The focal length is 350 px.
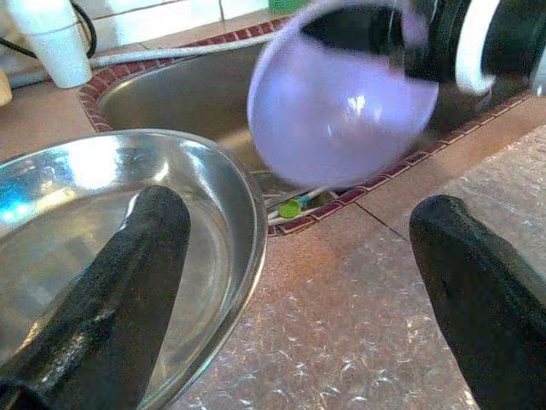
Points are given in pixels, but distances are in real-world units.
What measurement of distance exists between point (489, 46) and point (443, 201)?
0.09 m

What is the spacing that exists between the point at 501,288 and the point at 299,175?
196 millimetres

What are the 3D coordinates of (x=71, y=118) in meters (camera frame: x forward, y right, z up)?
(0.309, -0.185, 0.080)

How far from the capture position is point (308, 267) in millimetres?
170

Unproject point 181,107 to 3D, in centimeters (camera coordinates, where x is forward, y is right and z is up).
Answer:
(43.9, -12.1, 12.7)

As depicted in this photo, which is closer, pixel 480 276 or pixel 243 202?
pixel 480 276

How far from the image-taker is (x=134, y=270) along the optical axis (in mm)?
68

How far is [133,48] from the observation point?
0.44 m

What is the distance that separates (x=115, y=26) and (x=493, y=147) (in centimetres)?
45.2

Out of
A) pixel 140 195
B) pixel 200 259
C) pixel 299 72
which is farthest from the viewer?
pixel 299 72

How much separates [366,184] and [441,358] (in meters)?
0.11

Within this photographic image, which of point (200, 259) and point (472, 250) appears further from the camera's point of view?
point (200, 259)

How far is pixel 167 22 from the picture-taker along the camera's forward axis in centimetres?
47.1

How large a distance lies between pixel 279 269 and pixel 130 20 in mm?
432

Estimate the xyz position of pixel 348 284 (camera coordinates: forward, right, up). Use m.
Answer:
(0.161, 0.034, -0.037)

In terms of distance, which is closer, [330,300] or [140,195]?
[140,195]

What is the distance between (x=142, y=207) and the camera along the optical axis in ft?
0.29

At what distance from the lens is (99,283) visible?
0.06 metres

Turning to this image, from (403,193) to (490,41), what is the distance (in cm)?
9.0

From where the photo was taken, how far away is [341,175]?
24.4 centimetres

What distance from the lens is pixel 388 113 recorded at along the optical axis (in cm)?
24.8

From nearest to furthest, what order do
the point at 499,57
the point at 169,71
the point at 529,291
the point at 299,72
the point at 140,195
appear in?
the point at 529,291 → the point at 140,195 → the point at 499,57 → the point at 299,72 → the point at 169,71

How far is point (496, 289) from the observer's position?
2.59 inches
